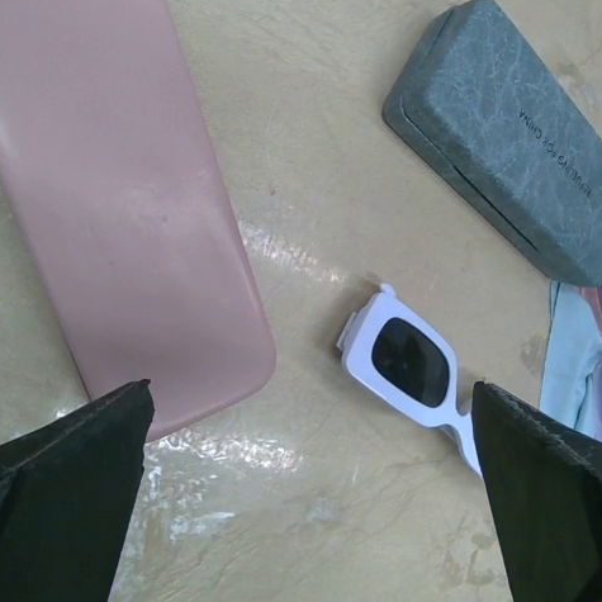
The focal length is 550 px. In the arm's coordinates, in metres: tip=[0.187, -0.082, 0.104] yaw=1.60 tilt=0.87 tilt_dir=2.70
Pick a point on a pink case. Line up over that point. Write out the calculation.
Pink case: pixel (100, 184)
Spot straight below the gripper: (232, 351)
Gap right in the image: about -0.045 m
Gap up in the image: about 0.059 m
Image right, in the arm's axes = (cos(yaw), sin(yaw)) = (cos(1.60), sin(1.60)) = (-0.029, 1.000)
Image up, in the arm's axes = (-sin(yaw), cos(yaw)) = (-1.000, -0.029)
Move = gap right * image right + gap up * image up = -0.045 * (-0.029, 1.000) + 0.059 * (-1.000, -0.029) = (-0.058, -0.047) m
New position = tip + move = (0.187, -0.082) + (-0.058, -0.047) = (0.129, -0.129) m
Length of the move = sqrt((-0.058)^2 + (-0.047)^2) = 0.075 m
Lined up to begin with (within 0.02 m)? 0.075 >= 0.02, so no
